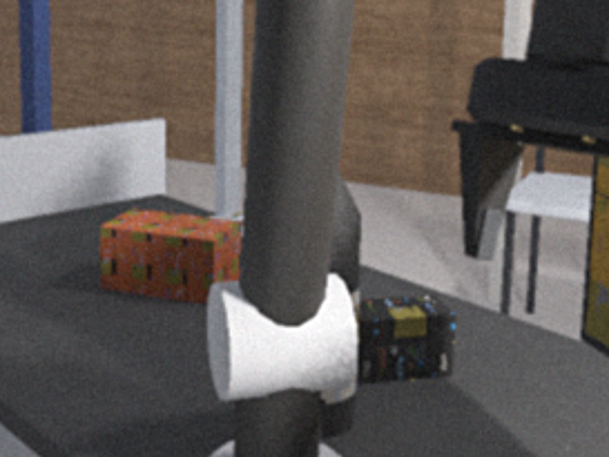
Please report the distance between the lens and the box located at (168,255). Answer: Approx. 1.41 m
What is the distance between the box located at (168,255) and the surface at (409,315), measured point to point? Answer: Approx. 0.41 m
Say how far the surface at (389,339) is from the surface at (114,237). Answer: Approx. 0.48 m
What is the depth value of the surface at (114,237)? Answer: Approx. 1.43 m
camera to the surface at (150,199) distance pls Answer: Approx. 1.97 m
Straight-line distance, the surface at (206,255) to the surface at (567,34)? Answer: Approx. 1.03 m
